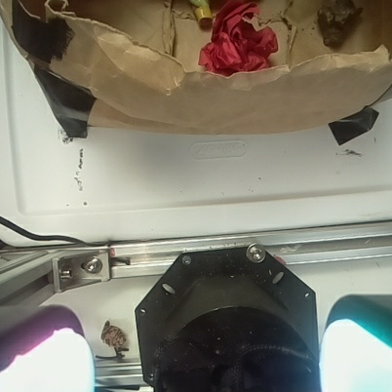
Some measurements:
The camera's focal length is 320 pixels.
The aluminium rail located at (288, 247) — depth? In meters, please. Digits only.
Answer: 0.284
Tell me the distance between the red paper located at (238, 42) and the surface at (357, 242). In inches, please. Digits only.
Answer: 7.8
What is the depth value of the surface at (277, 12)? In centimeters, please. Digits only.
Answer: 28.6
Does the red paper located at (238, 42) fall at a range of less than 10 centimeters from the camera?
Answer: No
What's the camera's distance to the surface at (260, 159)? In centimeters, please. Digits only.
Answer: 28.8
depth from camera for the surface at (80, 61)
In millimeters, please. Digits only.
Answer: 163
